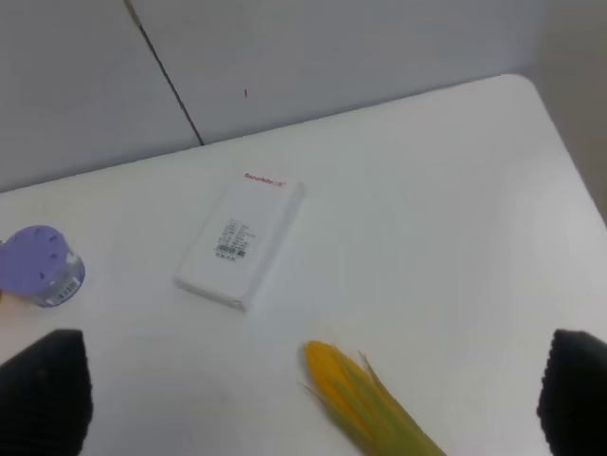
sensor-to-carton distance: 57.6cm
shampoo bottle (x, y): Shampoo bottle not visible
